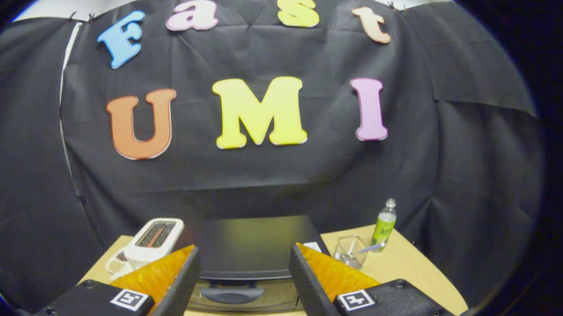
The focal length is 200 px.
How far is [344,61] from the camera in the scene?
0.768 meters

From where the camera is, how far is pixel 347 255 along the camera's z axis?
0.444 m

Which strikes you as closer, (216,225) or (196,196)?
(216,225)

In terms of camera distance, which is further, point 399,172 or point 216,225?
point 399,172

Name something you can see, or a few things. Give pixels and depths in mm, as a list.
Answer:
- white toaster [154,240]: 365 mm

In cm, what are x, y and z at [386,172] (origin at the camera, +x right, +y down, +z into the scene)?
(49.2, 6.9, 83.8)

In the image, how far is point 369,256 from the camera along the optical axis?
0.533 meters

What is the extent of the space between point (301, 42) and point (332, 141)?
517 millimetres

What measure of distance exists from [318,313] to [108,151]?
0.901 meters

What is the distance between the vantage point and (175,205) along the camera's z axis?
2.244 ft

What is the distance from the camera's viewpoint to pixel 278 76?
29.25 inches

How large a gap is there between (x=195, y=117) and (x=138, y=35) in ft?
1.983

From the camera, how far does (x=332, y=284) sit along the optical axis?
85 mm

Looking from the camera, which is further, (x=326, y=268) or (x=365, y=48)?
(x=365, y=48)

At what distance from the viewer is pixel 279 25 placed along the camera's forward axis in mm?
716

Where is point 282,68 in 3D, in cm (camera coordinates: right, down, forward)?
(1.8, -41.9, 74.3)

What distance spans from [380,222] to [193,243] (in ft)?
1.685

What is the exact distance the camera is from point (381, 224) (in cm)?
51.8
